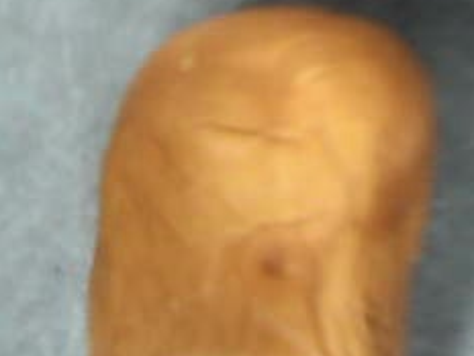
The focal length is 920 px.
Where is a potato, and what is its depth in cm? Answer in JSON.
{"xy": [266, 176], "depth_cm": 12.1}
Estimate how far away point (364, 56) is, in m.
0.125
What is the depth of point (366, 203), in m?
0.120
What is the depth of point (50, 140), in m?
0.176
